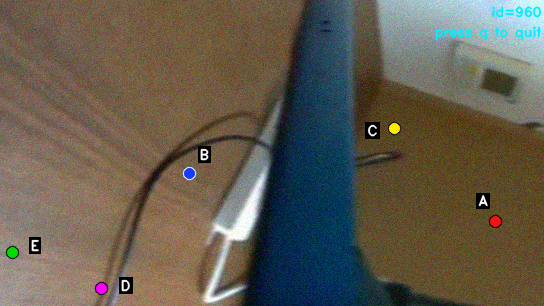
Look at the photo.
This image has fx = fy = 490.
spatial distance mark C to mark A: 26.2 centimeters.
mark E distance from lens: 31.6 centimeters.
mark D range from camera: 40.9 centimeters.
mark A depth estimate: 87.5 centimeters.
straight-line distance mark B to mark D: 11.7 centimeters.
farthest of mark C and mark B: Mark C.
